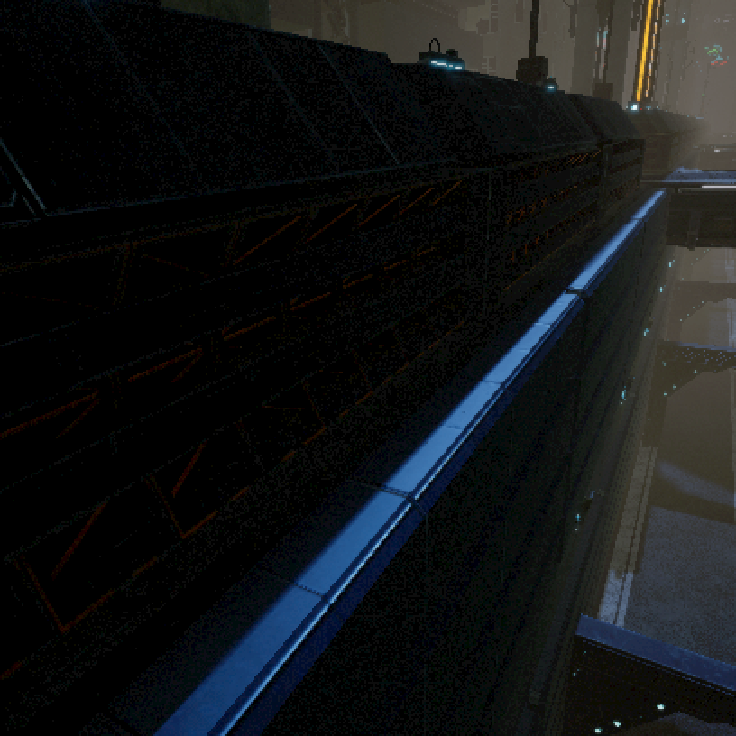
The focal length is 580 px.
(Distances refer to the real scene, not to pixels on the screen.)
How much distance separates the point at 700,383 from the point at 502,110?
33.2 m

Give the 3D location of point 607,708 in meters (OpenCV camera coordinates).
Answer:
(4.37, 6.30, 11.09)

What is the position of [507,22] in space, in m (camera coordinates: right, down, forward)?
(8.61, -21.72, 37.05)

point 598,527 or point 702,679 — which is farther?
point 598,527

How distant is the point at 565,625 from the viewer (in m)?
9.88

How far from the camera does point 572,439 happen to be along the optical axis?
7.29 m

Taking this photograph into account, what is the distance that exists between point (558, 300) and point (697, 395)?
3066 cm

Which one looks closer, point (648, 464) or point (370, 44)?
point (370, 44)

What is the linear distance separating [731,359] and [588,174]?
1986 centimetres

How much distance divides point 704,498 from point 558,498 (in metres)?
20.3

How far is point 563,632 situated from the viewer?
31.9 ft

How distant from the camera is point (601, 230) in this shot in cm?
940

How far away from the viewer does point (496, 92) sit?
234 inches

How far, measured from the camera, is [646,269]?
13.3 metres

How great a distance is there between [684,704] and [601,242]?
26.1 feet

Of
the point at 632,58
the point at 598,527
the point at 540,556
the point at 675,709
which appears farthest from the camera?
the point at 632,58

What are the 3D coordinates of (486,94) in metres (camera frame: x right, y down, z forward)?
(1.10, -2.60, 5.59)

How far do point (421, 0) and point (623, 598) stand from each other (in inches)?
1057

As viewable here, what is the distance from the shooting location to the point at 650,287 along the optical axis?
15.5m

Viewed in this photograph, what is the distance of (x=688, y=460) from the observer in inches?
1027

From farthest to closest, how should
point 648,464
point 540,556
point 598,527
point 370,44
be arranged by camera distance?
point 648,464, point 370,44, point 598,527, point 540,556

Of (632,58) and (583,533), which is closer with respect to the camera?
(583,533)

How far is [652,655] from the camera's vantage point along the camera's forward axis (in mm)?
10455
